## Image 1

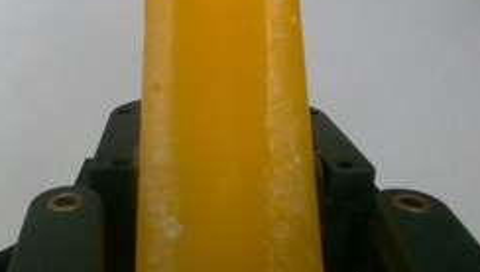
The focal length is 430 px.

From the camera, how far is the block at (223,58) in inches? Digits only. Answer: 3.4
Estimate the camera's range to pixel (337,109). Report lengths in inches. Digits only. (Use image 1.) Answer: 10.2
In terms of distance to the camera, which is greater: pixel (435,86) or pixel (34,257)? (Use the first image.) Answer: pixel (435,86)
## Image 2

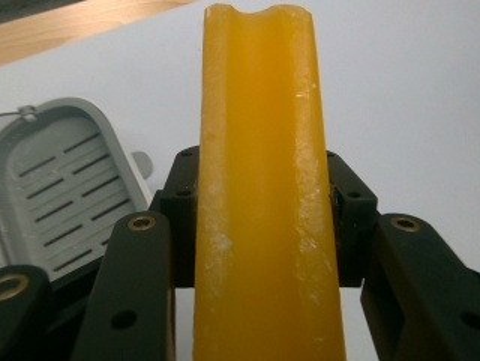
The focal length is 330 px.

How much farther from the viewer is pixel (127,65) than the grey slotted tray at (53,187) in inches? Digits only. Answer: 3.2
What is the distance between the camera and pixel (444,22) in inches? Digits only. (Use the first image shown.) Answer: 11.6
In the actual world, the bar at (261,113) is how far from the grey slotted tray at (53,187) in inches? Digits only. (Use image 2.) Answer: 6.4
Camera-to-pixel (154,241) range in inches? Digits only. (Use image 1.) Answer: 2.9
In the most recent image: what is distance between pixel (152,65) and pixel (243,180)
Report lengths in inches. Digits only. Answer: 9.3
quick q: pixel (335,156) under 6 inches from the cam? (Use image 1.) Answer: Yes
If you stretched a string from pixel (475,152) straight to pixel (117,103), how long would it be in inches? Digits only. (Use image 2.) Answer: 12.7
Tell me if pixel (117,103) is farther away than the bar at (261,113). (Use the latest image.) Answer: Yes
